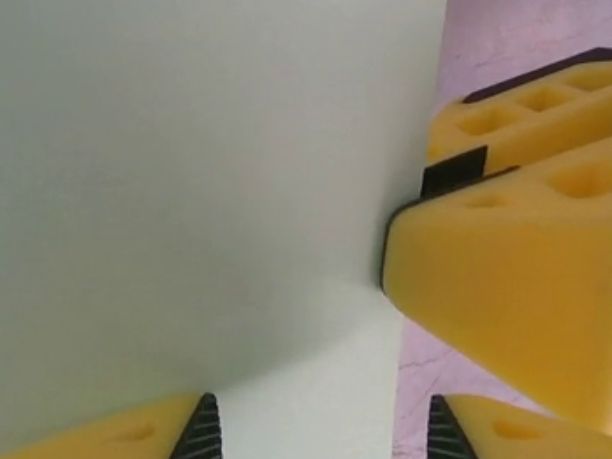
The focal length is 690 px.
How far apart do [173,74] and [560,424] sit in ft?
0.203

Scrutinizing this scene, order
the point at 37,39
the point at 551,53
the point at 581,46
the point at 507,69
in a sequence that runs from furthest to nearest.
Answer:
the point at 581,46 > the point at 551,53 > the point at 507,69 > the point at 37,39

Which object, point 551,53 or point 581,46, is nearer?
point 551,53

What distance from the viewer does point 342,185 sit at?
107mm

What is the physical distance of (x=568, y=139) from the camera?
0.118 meters

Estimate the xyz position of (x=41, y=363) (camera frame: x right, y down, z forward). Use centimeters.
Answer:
(-3.4, 1.7, 9.1)

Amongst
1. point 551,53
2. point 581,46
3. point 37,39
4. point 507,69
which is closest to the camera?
point 37,39

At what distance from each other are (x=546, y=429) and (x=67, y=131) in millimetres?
65

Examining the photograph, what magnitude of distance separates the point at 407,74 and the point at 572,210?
3.4 centimetres

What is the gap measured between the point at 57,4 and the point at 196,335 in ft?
0.159

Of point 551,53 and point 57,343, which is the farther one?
point 551,53

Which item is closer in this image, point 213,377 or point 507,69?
point 213,377

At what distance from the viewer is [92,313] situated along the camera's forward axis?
0.092m

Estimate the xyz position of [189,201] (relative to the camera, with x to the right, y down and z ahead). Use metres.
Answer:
(-0.016, -0.004, 0.093)

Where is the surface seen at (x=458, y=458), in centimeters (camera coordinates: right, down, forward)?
(1.7, 2.5, 7.9)

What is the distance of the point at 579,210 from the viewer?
0.288 feet

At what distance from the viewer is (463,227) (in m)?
0.096

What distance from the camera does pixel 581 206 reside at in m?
0.089

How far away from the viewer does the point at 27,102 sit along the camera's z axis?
0.263 ft

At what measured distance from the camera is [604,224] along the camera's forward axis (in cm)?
8.4

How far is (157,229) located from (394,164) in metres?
0.040

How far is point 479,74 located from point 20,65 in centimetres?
17.6

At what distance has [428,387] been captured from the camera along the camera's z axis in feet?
0.781
